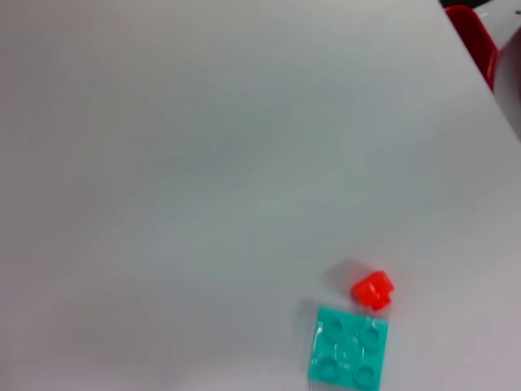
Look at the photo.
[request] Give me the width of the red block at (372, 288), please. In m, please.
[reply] 0.017
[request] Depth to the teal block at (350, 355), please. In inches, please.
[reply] 8.5
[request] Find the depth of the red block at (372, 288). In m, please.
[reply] 0.217
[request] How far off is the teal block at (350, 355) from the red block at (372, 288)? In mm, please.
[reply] 30
